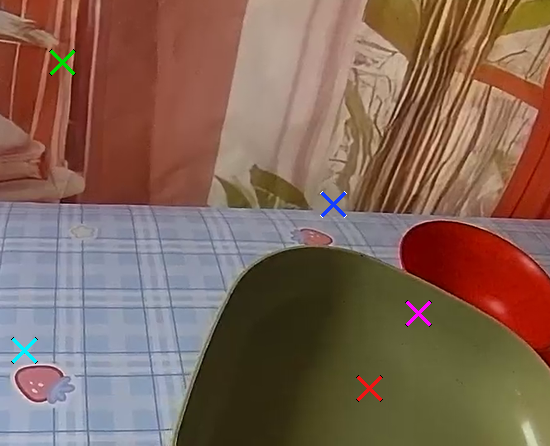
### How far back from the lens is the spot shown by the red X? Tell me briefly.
Roughly 8.0 in from the viewpoint.

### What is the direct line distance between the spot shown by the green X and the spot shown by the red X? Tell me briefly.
It comes to 14.8 in.

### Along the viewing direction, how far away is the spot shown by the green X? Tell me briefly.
Looks like 18.2 in.

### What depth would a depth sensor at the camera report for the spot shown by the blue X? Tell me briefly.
23.8 in or so.

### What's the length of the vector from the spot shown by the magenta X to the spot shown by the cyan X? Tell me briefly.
They're about 8.3 in apart.

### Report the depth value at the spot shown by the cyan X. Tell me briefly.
Around 12.2 in.

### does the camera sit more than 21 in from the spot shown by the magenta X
No

